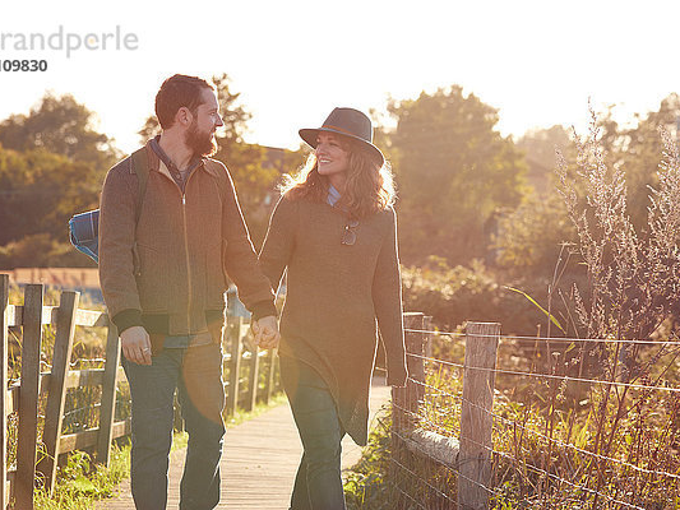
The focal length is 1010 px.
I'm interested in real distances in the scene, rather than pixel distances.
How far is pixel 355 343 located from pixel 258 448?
15.9 ft

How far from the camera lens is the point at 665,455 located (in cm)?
442

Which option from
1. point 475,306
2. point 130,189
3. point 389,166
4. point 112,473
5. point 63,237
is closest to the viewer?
point 130,189

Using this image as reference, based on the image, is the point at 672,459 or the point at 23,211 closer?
the point at 672,459

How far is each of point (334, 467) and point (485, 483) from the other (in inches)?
42.6

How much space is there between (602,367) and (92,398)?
149 inches

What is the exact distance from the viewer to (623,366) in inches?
189

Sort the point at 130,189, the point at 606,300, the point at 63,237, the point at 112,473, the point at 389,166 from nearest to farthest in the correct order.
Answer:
the point at 130,189
the point at 389,166
the point at 112,473
the point at 606,300
the point at 63,237

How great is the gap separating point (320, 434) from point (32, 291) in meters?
2.12

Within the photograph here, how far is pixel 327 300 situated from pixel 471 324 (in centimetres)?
106

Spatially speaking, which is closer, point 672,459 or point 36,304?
point 672,459

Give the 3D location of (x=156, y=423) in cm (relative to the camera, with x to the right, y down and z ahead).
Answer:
(-69, 64, 381)

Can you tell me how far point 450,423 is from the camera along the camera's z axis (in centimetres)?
585

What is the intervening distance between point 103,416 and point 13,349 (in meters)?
1.37

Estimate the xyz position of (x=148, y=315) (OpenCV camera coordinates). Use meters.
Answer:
(-0.73, 0.23, 3.84)

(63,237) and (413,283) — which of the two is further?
(63,237)

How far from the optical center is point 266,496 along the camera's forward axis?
6.47 m

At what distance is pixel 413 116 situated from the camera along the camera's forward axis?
51.9 meters

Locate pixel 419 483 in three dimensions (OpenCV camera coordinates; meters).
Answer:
(0.44, 1.29, 5.67)

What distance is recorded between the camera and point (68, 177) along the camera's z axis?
50.9 metres

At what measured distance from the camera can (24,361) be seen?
5317mm

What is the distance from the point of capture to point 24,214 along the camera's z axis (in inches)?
2118

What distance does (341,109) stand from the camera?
14.4 ft
